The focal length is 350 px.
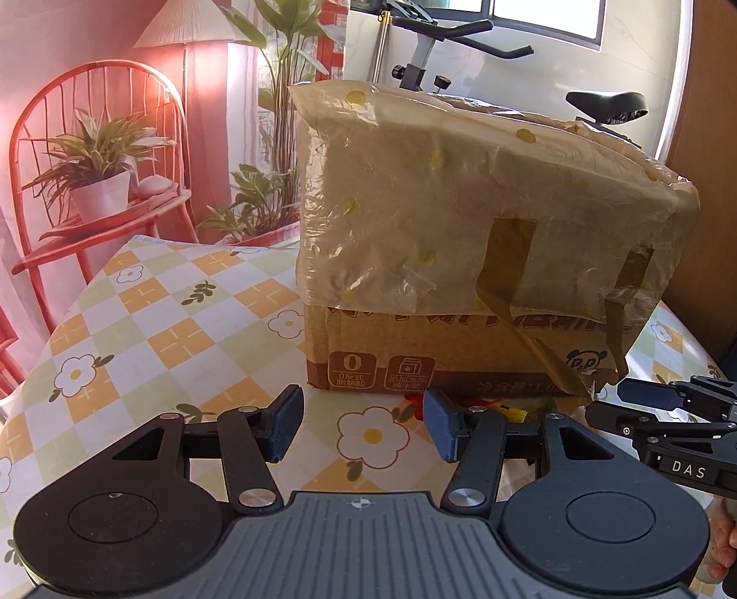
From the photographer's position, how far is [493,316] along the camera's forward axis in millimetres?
234

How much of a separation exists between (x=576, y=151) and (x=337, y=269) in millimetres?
154

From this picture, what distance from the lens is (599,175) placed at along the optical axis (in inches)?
6.29

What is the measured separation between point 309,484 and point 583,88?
129.6cm

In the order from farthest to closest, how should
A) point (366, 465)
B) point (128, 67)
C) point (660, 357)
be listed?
point (128, 67) > point (660, 357) > point (366, 465)

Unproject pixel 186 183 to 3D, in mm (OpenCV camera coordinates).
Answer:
(-416, -270, 714)

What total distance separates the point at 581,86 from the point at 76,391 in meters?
1.41

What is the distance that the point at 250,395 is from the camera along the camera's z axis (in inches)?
10.95

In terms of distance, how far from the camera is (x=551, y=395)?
0.962ft

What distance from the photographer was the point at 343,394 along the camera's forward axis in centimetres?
28.8

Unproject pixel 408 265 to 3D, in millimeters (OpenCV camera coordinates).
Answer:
(24, -20, 208)

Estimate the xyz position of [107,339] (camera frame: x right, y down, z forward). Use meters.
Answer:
(-0.276, 0.041, 0.301)

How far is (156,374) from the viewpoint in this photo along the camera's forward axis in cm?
27.9

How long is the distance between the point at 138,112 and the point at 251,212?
43.0 centimetres

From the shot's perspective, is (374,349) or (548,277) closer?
(548,277)

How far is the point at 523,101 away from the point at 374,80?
0.65m

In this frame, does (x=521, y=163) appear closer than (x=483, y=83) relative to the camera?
Yes

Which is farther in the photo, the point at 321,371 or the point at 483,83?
the point at 483,83

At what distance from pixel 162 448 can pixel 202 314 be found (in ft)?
1.00

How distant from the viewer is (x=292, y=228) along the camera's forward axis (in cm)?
105.9

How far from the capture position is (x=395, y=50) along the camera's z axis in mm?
1256

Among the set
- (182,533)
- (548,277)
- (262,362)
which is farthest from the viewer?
(262,362)

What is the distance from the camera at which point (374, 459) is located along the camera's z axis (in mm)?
244
